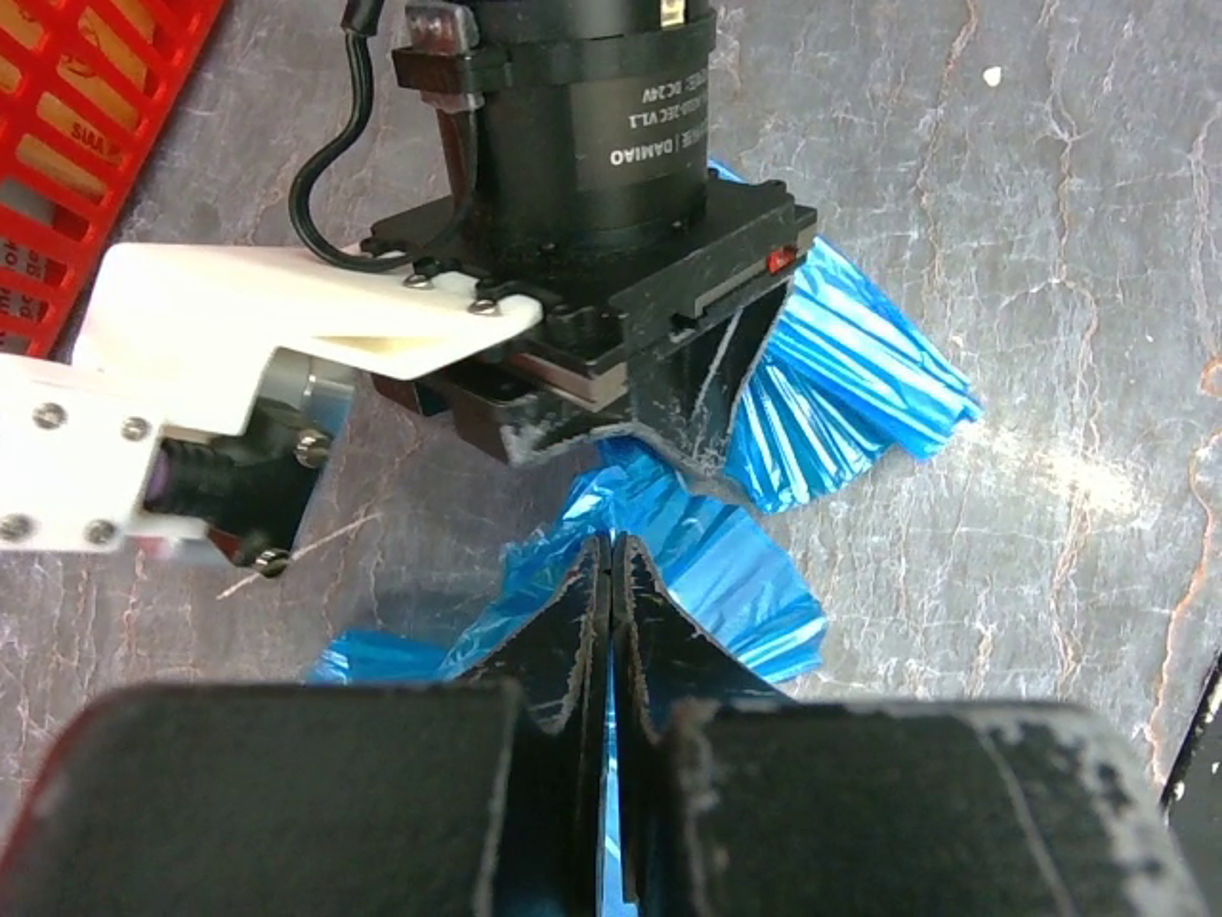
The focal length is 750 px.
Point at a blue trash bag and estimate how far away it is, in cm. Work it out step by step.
Position in the image: (850, 383)
Edge pixels: (739, 481), (906, 319)
Span in pixels = sqrt((906 - 739)^2 + (481 - 319)^2) = 233 px
True span: about 7.7 cm
Depth = focal length * true span / span in pixels = 750 * 7.7 / 233 = 24.8 cm
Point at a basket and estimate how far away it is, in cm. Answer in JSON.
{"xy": [96, 71], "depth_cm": 24.4}
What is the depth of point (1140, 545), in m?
0.260
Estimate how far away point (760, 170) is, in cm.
27.4
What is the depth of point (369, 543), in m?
0.274
